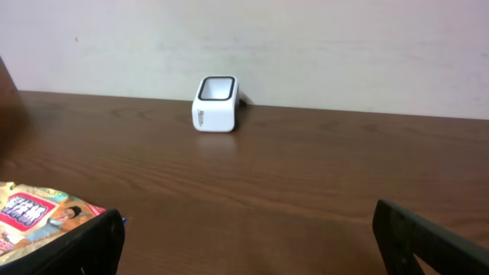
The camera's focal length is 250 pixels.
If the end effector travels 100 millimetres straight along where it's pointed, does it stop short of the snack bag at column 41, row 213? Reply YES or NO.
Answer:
YES
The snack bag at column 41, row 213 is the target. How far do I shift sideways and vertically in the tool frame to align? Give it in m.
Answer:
0.241 to the left; 0.135 down
